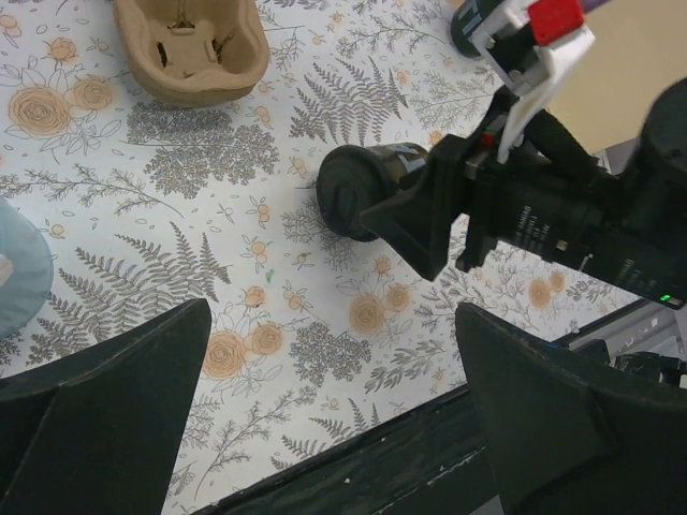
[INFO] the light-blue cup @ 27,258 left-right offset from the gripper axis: left by 192 millimeters
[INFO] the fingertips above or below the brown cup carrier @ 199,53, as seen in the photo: below
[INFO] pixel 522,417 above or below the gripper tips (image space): below
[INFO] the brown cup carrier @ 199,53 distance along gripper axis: 284 millimeters
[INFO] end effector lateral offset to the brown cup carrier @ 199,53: left by 117 millimeters
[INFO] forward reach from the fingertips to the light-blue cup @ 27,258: 85 millimeters
